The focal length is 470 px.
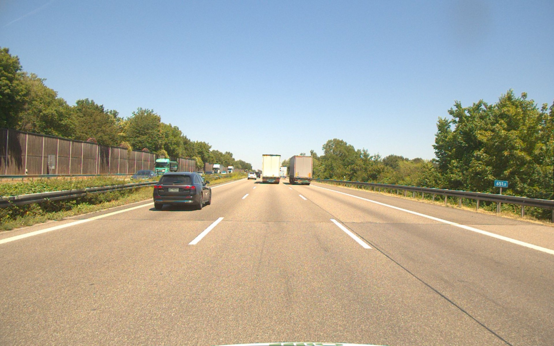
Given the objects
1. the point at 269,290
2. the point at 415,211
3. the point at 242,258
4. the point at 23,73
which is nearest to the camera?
the point at 269,290

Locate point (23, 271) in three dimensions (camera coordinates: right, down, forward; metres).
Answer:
(-3.93, 1.47, 7.10)

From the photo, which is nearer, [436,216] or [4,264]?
[4,264]

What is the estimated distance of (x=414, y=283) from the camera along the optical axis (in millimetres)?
6684

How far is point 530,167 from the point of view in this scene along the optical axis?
24851 mm

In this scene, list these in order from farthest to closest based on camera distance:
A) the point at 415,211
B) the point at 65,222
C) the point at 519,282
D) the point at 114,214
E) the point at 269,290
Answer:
the point at 415,211, the point at 114,214, the point at 65,222, the point at 519,282, the point at 269,290

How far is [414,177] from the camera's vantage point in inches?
1671

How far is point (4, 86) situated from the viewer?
4628 centimetres

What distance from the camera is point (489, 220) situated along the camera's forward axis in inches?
622

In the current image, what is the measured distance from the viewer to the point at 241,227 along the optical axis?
42.8ft

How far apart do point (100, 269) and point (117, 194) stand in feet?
53.5

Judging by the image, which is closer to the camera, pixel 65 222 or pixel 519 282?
pixel 519 282

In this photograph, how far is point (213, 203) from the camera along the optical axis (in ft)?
72.0

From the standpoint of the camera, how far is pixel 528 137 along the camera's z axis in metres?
27.4

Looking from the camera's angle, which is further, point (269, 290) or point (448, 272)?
point (448, 272)

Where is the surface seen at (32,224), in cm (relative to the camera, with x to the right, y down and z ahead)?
(-700, 146, 1308)

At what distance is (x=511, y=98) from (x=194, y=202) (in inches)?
1000

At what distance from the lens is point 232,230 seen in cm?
1206

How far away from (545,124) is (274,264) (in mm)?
23267

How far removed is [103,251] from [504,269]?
7148 mm

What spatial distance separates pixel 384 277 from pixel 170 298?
3178 millimetres

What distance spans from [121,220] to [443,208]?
13.8m

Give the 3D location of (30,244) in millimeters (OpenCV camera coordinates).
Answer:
(-5160, 1451, 9574)
